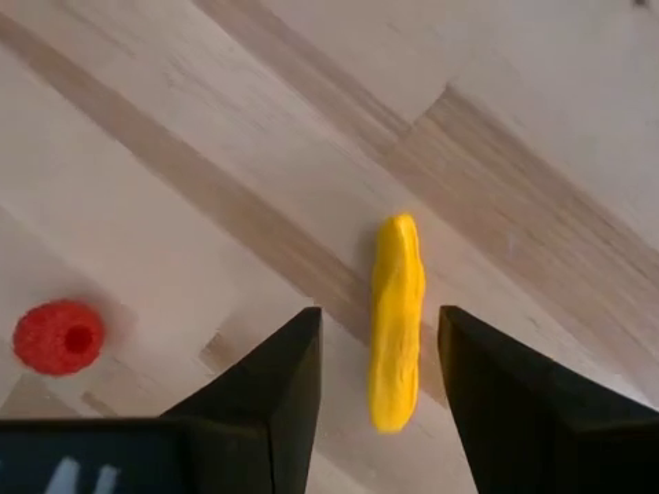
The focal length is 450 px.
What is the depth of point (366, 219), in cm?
12.2
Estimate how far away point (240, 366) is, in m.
0.073
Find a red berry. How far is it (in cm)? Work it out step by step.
Pixel: (59, 337)
Edge pixels: (59, 299), (59, 376)
Apparent span = 376 - 299 = 77 px
Physical span ≈ 2.3 cm
Depth = focal length * physical span / apparent span = 450 * 2.3 / 77 = 13.4 cm
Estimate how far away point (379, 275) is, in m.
0.119
